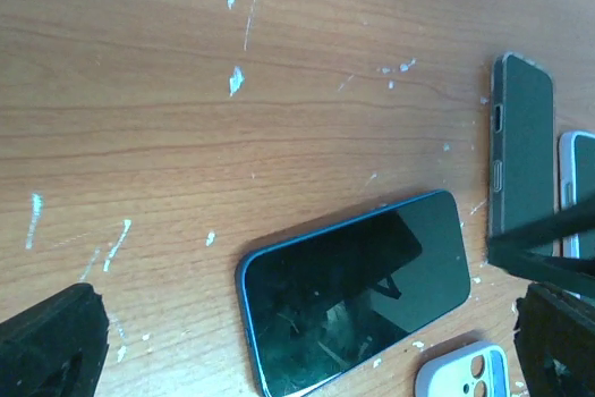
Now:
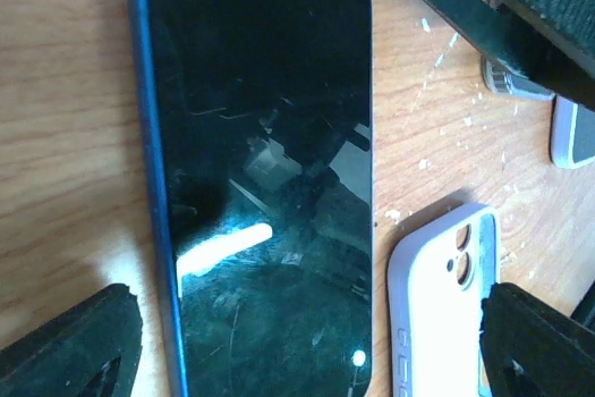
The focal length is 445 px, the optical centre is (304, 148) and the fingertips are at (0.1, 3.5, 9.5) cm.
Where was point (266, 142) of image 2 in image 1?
[331, 307]
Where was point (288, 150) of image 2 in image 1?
[345, 305]
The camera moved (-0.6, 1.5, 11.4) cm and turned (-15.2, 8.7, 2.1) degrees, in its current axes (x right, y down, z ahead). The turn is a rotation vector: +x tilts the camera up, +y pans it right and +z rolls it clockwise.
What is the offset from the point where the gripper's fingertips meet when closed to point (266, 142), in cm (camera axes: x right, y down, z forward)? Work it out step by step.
Match in image 1: (331, 307)
Lens distortion: too large to triangulate
Depth ≈ 11.2 cm
Right of the camera = (x - centre x) × depth / focal length = (266 - 304) × 11.2 / 445 = -1.0 cm
Down from the camera = (y - centre y) × depth / focal length = (142 - 148) × 11.2 / 445 = -0.2 cm
From the fingertips = (right, down, depth) - fingertips = (-1.0, -0.2, 11.2) - (0.1, 3.5, 9.5) = (-1.1, -3.7, 1.7) cm
Between the fingers? no
